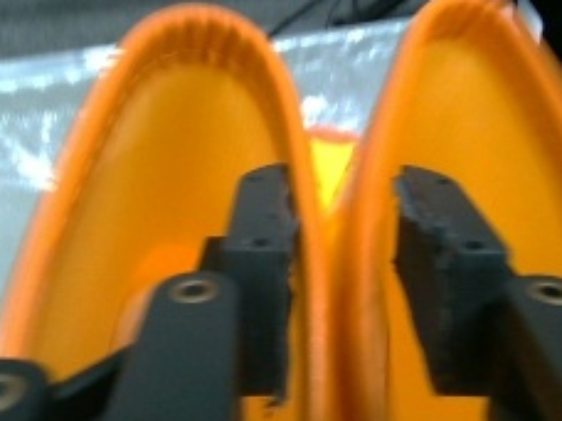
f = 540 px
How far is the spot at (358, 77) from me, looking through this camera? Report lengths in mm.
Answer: About 530 millimetres
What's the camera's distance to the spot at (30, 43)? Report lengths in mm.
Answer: About 1462 millimetres
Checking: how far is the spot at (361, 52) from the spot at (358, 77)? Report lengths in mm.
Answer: About 31 millimetres
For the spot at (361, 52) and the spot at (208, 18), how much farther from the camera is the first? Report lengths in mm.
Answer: About 384 millimetres
